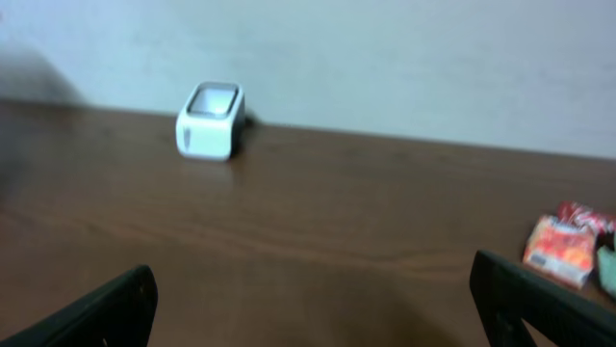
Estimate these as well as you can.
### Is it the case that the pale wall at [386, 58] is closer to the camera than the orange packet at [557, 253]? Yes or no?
no

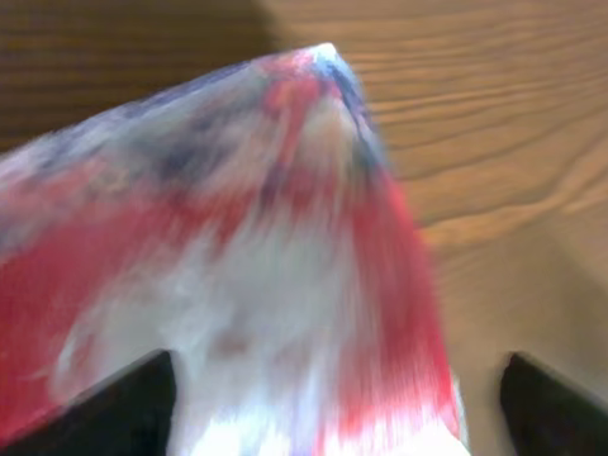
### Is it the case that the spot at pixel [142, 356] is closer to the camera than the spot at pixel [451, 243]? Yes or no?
yes

